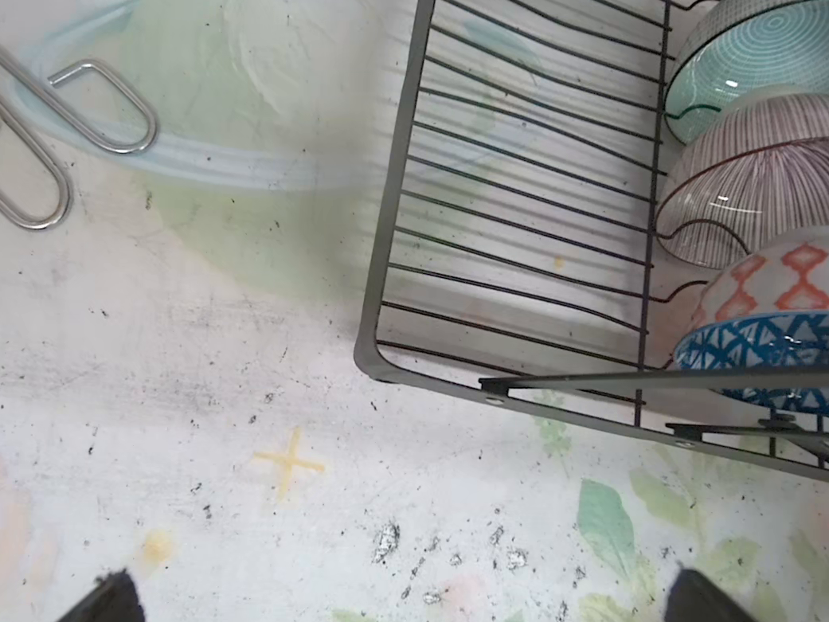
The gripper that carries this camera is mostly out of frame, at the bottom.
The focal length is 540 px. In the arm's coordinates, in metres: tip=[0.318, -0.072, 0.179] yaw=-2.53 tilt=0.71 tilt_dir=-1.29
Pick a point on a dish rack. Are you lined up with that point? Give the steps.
Dish rack: pixel (529, 303)
Spot straight below the gripper: (310, 492)
Offset right in the picture ≈ 0.117 m
Offset up in the picture ≈ 0.089 m
Picture right, in the arm's axes = (cos(yaw), sin(yaw)) = (cos(-2.53), sin(-2.53)) = (-0.819, -0.574)
Picture up, in the arm's axes = (-sin(yaw), cos(yaw)) = (0.574, -0.819)
Move = offset right * picture right + offset up * picture up = 0.117 * (-0.819, -0.574) + 0.089 * (0.574, -0.819) = (-0.045, -0.140) m
New position = tip + move = (0.318, -0.072) + (-0.045, -0.140) = (0.273, -0.212) m
Length of the move = sqrt((-0.045)^2 + (-0.140)^2) = 0.147 m
Lined up (within 0.02 m)? 0.147 >= 0.02, so no
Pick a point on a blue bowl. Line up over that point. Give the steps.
Blue bowl: pixel (779, 340)
Spot straight below the gripper: (310, 492)
Offset right in the picture ≈ 0.175 m
Offset up in the picture ≈ 0.058 m
Picture right, in the arm's axes = (cos(yaw), sin(yaw)) = (cos(-2.53), sin(-2.53)) = (-0.819, -0.574)
Picture up, in the arm's axes = (-sin(yaw), cos(yaw)) = (0.574, -0.819)
Move = offset right * picture right + offset up * picture up = 0.175 * (-0.819, -0.574) + 0.058 * (0.574, -0.819) = (-0.110, -0.148) m
New position = tip + move = (0.318, -0.072) + (-0.110, -0.148) = (0.208, -0.220) m
Length of the move = sqrt((-0.110)^2 + (-0.148)^2) = 0.184 m
Lined up to begin with (within 0.02 m)? 0.184 >= 0.02, so no
